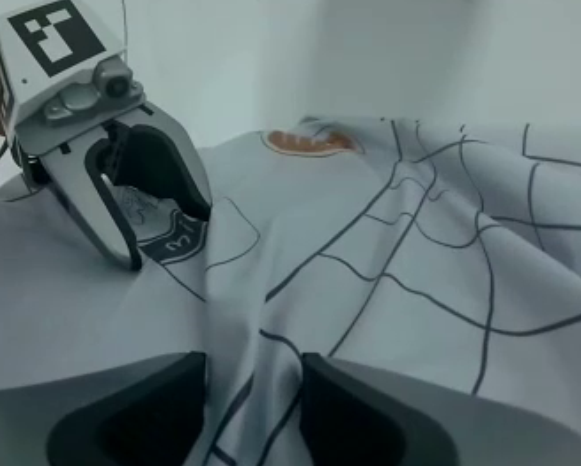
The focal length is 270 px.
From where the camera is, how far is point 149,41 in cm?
76.2

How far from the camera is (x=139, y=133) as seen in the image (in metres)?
0.18

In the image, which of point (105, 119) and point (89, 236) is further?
point (105, 119)

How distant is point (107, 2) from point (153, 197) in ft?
3.38

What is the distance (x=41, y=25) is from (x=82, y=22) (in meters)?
0.03

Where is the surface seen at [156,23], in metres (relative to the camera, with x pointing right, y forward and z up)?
(-0.434, 0.695, 0.712)

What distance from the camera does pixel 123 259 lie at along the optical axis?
0.482 ft

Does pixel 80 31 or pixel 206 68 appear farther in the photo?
pixel 206 68

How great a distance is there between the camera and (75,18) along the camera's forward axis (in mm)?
123

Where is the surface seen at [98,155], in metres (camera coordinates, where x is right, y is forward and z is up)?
(-0.137, 0.159, 0.056)

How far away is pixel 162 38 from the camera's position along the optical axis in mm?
706

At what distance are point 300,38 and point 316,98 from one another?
103 millimetres

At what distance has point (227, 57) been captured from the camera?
52.9 centimetres

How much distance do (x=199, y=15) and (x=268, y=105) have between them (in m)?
0.35

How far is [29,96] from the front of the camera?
4.19 inches

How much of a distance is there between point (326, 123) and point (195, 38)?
507 mm

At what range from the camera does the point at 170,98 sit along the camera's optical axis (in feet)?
2.62

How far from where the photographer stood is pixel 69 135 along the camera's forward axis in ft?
0.47

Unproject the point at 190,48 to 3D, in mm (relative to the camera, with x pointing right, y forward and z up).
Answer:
(-267, 622, 516)

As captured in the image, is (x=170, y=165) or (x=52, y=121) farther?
(x=170, y=165)

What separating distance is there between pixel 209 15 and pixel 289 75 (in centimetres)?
32.1
